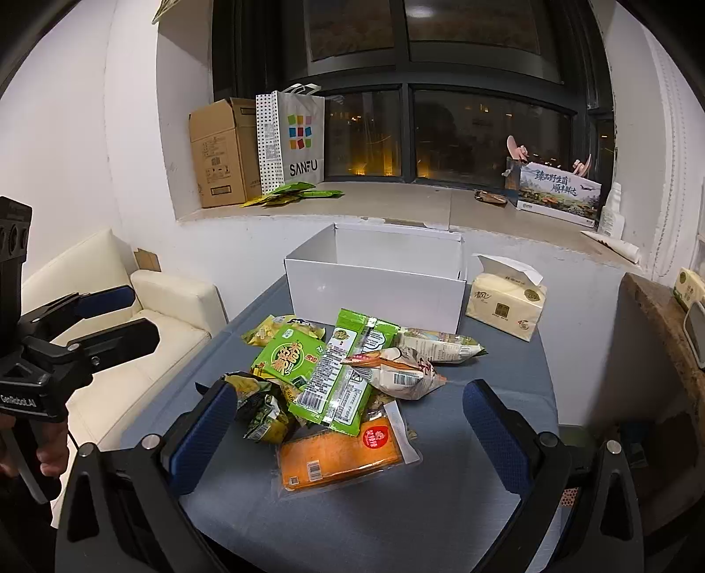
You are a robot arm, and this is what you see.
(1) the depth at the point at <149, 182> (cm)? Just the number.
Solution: 76.4
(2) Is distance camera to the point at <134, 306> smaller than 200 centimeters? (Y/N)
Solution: Y
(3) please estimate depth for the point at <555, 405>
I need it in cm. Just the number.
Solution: 28.2
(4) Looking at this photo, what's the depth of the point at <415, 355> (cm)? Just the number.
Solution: 26.3
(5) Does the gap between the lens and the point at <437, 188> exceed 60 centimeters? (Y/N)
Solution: Y
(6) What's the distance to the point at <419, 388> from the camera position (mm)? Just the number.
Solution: 260
